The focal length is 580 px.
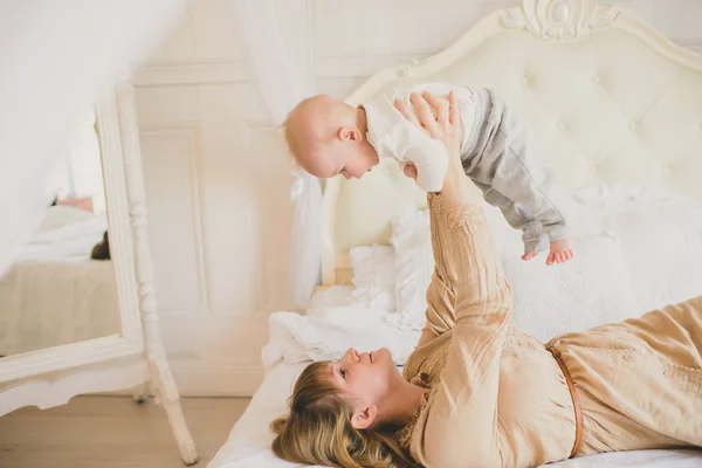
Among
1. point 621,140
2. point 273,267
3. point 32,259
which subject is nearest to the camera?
point 32,259

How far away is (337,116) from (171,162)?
158 cm

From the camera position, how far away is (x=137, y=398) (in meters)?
2.78

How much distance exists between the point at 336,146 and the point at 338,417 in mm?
596

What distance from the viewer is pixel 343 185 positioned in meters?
2.40

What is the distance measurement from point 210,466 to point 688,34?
2.32 m

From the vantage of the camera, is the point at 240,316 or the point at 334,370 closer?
the point at 334,370

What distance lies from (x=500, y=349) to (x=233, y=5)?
47.0 inches

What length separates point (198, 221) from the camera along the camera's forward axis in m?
2.65

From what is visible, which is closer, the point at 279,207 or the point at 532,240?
the point at 532,240

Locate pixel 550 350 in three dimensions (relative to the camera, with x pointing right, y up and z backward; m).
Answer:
(0.50, -0.29, -1.45)

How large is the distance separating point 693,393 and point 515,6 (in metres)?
1.62

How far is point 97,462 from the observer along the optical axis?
2330 mm

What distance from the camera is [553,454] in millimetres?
1258

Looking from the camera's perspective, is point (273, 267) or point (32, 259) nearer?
point (32, 259)

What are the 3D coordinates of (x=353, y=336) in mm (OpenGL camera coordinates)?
(9, -326, -1863)

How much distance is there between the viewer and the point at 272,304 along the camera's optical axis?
274cm

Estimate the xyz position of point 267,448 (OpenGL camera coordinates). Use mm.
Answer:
(-198, -509, -1385)

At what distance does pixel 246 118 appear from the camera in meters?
2.52

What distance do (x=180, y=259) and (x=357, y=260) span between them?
902mm

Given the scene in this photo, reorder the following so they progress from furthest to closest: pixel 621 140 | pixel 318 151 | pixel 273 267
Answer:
pixel 273 267 → pixel 621 140 → pixel 318 151

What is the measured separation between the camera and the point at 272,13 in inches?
68.8

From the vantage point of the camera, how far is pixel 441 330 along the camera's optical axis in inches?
59.8
